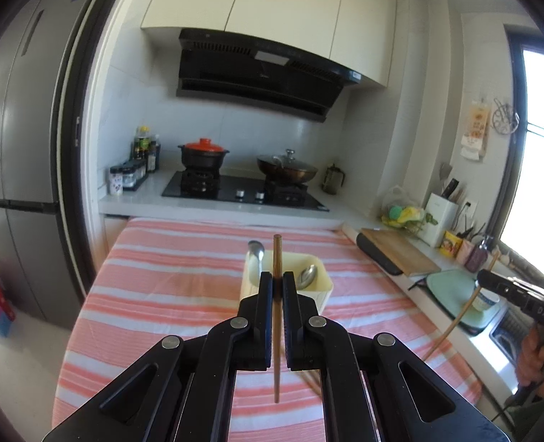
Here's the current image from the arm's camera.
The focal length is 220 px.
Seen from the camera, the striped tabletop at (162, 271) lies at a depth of 49.1 cm.
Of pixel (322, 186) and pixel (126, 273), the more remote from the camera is pixel (322, 186).
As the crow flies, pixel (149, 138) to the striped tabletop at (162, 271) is 86.3 cm.
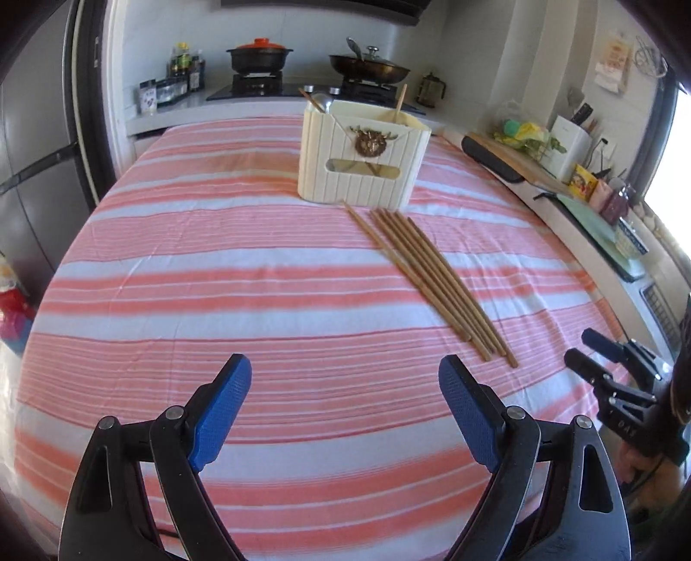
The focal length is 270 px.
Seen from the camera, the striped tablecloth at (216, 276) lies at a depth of 23.4 cm.
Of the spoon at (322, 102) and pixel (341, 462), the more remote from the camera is the spoon at (322, 102).
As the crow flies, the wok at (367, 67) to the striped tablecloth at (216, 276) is 89.9 cm.
